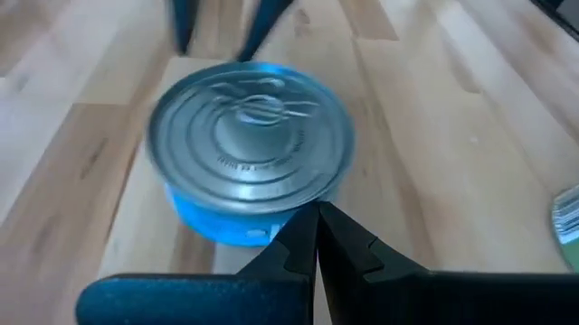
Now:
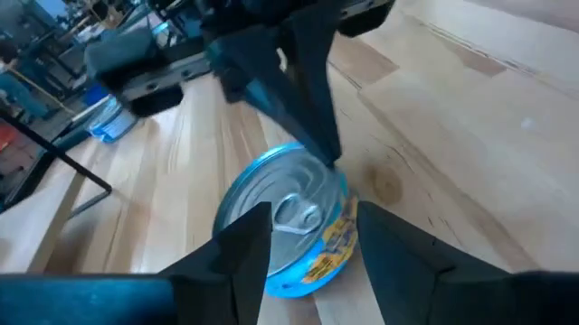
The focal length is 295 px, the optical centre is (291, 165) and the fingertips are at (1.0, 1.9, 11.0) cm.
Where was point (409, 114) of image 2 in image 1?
[388, 81]
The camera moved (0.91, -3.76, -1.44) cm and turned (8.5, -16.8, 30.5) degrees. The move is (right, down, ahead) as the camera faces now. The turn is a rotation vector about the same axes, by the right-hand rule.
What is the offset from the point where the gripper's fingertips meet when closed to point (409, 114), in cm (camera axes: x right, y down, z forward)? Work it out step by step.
Match in image 1: (388, 81)
Lens distortion: small
Without the rotation = (388, 81) rotated by (-8.5, 16.8, -30.5) degrees = (433, 54)
Disparity in y = 54 - 114 = -60 px
Pixels from centre = 54 - 165 = -111 px
Depth = (focal length × move down - pixels from centre × move ahead) / disparity = (295 × (-3.76) - (-111) × (-1.44)) / (-60) = (-1109.2 - 159.84) / (-60) = -1269.04 / (-60) = 21.2 cm
Right of the camera = (x - centre x) × depth / focal length = (409 - 291) × 21.2 / 295 = 8.5 cm
Down from the camera = (y - centre y) × depth / focal length = (114 - 165) × 21.2 / 295 = -3.7 cm
Offset = (right, down, depth) - fingertips = (8.5, -3.7, 21.2) - (1.0, 1.9, 11.0) = (7.5, -5.6, 10.2) cm
Between the fingers? no
